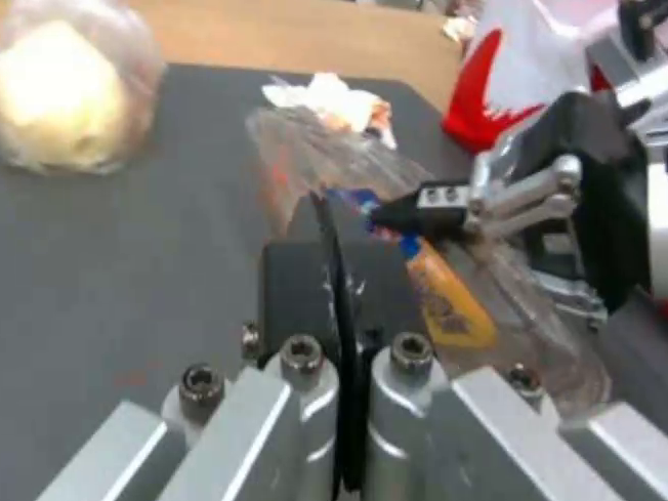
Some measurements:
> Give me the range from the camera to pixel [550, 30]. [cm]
31 centimeters
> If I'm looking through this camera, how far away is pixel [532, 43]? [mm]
371 millimeters
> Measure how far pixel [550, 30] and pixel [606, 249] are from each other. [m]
0.13 meters
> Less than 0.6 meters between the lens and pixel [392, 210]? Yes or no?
Yes
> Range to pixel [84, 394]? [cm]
18 centimeters
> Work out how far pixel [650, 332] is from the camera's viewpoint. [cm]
34 centimeters
